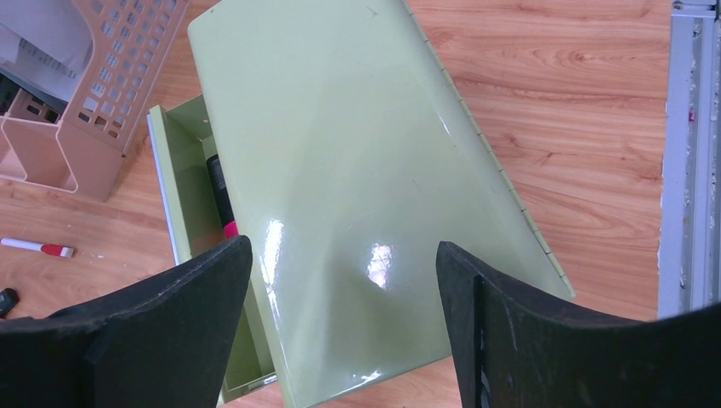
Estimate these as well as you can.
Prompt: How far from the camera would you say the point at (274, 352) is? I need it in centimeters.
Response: 19

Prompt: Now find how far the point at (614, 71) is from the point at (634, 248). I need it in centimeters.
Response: 19

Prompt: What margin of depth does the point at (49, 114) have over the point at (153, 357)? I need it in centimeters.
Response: 37

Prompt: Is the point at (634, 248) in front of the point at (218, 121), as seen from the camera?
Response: no

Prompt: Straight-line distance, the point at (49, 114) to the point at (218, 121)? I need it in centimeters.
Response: 37

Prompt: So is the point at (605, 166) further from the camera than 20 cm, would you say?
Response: yes

